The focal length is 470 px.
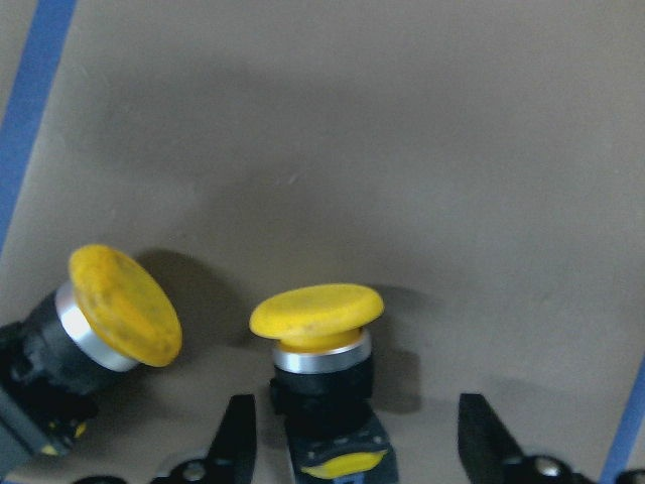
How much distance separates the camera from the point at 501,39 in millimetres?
161

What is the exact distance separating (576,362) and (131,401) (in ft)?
0.528

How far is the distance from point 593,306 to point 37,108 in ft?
0.659

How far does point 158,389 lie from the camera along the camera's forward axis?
151 mm

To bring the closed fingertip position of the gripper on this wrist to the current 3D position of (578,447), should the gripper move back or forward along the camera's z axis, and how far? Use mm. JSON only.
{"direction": "forward", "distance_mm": 21}

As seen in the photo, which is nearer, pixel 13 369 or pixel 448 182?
pixel 13 369

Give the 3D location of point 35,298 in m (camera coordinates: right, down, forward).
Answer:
(-0.089, 0.018, 0.142)

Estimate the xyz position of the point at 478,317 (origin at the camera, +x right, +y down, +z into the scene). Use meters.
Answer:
(0.055, 0.027, 0.169)

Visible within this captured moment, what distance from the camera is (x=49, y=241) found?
0.141 metres

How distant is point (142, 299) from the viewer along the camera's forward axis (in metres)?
0.126

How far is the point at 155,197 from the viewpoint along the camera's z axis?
0.477 feet

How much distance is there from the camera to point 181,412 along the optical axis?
0.501ft

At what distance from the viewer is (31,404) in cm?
11.9

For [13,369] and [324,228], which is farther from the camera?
[324,228]

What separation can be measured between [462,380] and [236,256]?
0.093 meters

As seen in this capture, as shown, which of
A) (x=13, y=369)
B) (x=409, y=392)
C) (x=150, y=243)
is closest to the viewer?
(x=13, y=369)

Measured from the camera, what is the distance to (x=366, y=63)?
0.153 meters

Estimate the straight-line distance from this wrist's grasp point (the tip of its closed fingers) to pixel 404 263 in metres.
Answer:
0.053

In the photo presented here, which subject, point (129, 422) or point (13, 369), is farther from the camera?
point (129, 422)

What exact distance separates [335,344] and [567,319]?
0.099m

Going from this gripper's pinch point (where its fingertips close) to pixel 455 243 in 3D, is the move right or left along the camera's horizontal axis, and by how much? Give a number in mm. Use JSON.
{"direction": "right", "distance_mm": 33}

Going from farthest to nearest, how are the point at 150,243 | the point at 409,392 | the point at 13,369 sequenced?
the point at 409,392
the point at 150,243
the point at 13,369

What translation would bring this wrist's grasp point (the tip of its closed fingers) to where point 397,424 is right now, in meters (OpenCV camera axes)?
(0.013, 0.007, 0.006)

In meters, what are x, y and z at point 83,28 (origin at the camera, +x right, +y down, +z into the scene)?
(-0.072, -0.063, 0.137)

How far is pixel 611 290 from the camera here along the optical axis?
0.178m

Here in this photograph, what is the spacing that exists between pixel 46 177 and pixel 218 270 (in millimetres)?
58

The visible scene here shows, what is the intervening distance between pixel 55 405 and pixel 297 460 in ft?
0.219
